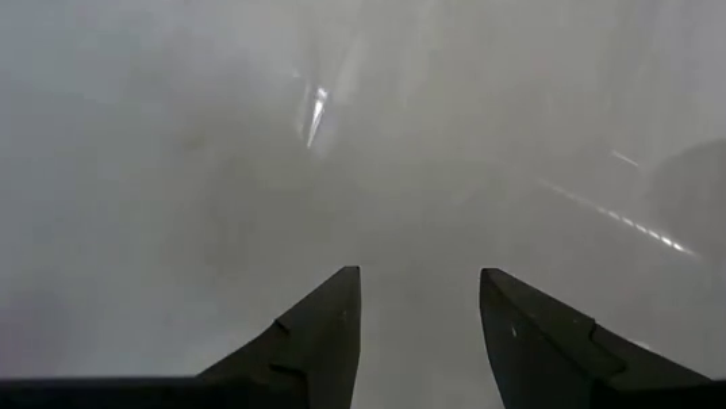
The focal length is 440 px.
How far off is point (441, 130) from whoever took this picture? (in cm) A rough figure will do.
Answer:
The distance between the lens and point (441, 130) is 13 cm.
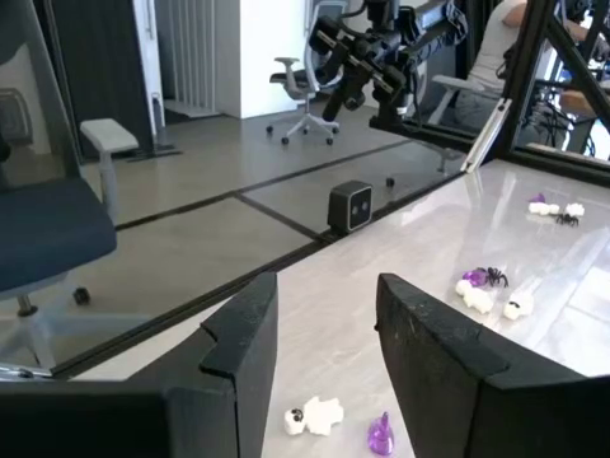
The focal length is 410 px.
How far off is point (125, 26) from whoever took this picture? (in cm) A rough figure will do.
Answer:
The distance between the lens and point (125, 26) is 232 cm.
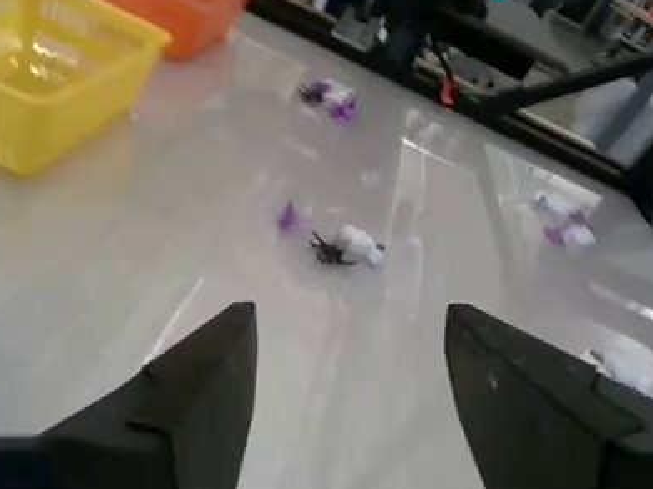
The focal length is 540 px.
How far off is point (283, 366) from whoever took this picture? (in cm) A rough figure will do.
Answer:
The distance between the lens and point (283, 366) is 26 cm.
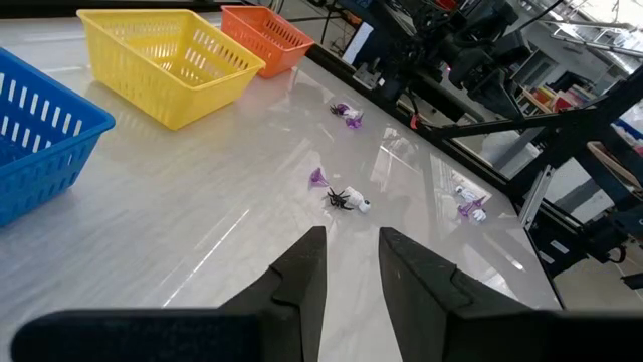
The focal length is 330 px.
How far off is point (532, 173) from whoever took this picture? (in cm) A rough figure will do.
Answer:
The distance between the lens and point (532, 173) is 72 cm.
